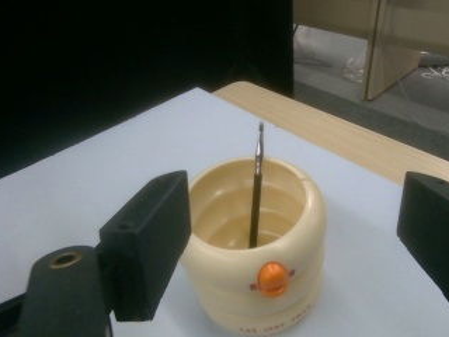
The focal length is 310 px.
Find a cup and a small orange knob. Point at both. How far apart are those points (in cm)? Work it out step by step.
Cup: pixel (257, 284), depth: about 16.7 cm
Small orange knob: pixel (274, 277), depth: about 16.3 cm
Gap in the image plane: about 1.0 cm
Depth gap = 16.7 - 16.3 = 0.4 cm
Distance = sqrt(gap in the image plane^2 + depth gap^2) = sqrt(1.0^2 + 0.4^2) = 1.1 cm
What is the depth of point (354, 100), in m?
1.79
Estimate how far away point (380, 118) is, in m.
1.64
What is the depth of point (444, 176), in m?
0.36
